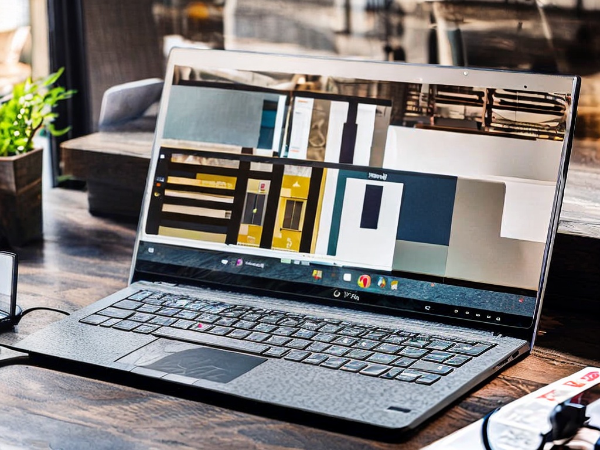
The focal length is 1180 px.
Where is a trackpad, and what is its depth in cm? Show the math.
Location: (191, 361)
Endpoints: (118, 360), (266, 360)
Apparent size = 266 - 118 = 148 px
Actual size ≈ 8.9 cm
Distance from the camera = focal length * actual size / apparent size = 1180 * 8.9 / 148 = 71.0 cm
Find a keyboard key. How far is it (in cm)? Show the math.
Location: (211, 340)
Endpoints: (154, 331), (268, 349)
Apparent size = sqrt((268 - 154)^2 + (349 - 331)^2) = 115 px
Actual size ≈ 7.2 cm
Distance from the camera = focal length * actual size / apparent size = 1180 * 7.2 / 115 = 73.9 cm
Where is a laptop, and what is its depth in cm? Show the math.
Location: (334, 238)
Endpoints: (23, 343), (565, 162)
Apparent size = sqrt((565 - 23)^2 + (343 - 162)^2) = 571 px
Actual size ≈ 38.2 cm
Distance from the camera = focal length * actual size / apparent size = 1180 * 38.2 / 571 = 78.9 cm
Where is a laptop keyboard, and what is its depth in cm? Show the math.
Location: (293, 335)
Endpoints: (79, 320), (491, 347)
Apparent size = sqrt((491 - 79)^2 + (347 - 320)^2) = 413 px
Actual size ≈ 26.1 cm
Distance from the camera = focal length * actual size / apparent size = 1180 * 26.1 / 413 = 74.6 cm
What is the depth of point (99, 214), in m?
1.047
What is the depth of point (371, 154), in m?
0.807
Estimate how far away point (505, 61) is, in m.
0.952
